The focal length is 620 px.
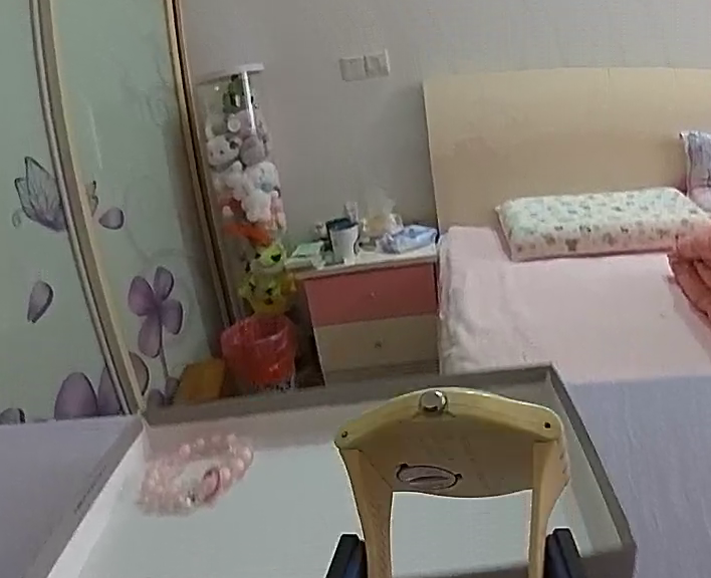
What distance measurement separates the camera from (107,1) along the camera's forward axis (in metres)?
1.733

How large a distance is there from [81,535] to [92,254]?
1.363 m

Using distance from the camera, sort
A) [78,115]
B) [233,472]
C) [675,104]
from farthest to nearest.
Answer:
[675,104] > [78,115] > [233,472]

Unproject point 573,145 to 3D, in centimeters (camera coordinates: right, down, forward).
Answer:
(76.2, -54.0, 210.4)

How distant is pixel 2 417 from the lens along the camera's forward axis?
3.883 ft

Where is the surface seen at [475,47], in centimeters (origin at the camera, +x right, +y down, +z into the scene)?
(40.3, -89.6, 212.6)

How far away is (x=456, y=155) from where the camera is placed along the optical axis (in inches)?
85.85

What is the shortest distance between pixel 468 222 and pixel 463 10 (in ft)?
2.627

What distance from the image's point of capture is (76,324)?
5.031 ft

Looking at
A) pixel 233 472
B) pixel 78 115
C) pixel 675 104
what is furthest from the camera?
pixel 675 104

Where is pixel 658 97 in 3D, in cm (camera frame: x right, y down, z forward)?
(106.4, -74.4, 201.1)

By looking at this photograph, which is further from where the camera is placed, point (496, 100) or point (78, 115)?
point (496, 100)

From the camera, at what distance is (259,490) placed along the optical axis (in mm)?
400

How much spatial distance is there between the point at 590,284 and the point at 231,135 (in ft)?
4.293

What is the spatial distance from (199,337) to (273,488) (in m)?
1.922

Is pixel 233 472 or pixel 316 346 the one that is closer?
pixel 233 472

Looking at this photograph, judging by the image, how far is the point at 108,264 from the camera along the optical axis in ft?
5.546

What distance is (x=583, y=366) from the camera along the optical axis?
113.9 centimetres

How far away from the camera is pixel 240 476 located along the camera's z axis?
418 mm

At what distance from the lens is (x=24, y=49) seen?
1354 millimetres

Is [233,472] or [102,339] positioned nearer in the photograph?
[233,472]

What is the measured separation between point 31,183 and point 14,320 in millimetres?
347

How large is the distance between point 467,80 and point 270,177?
2.530 ft
